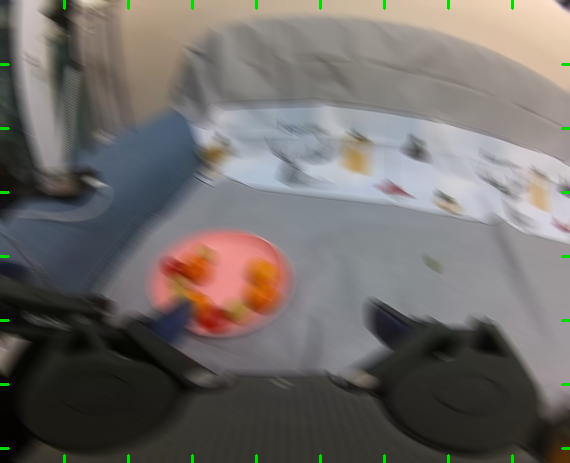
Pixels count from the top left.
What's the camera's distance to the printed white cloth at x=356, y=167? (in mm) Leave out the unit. 663
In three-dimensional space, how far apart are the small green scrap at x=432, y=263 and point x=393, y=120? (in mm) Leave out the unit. 416
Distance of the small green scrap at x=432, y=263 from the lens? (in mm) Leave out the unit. 411
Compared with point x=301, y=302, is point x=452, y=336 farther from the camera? No.
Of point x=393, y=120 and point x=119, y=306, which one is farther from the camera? point x=393, y=120
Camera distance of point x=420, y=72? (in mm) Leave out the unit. 552
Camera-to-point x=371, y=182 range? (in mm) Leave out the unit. 622
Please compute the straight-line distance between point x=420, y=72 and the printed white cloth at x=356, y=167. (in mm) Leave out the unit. 343
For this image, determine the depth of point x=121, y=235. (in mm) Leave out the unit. 395
